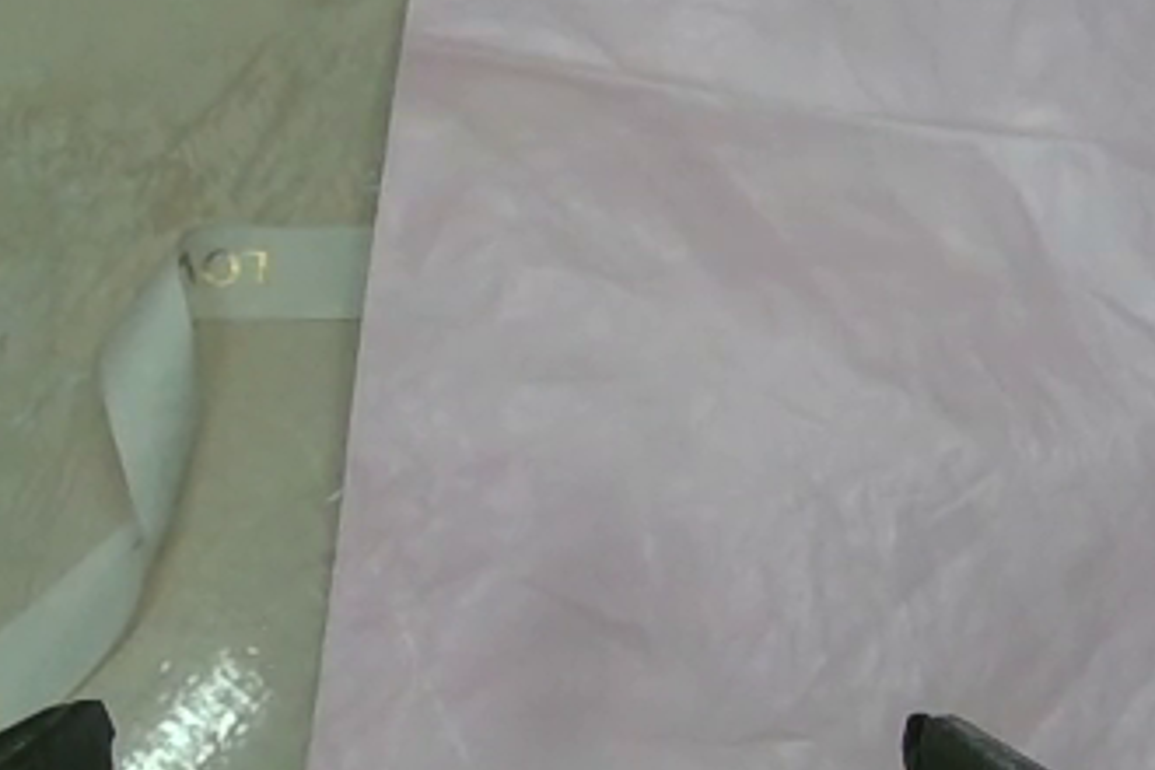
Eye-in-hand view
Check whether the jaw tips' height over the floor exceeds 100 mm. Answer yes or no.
Yes
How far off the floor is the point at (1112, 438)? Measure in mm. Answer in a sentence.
Measured up from the floor, the point at (1112, 438) is at 0 mm.
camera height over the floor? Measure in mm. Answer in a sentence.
The lens's height over the floor is 360 mm.
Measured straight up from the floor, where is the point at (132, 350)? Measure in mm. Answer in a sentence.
The point at (132, 350) is 20 mm above the floor.
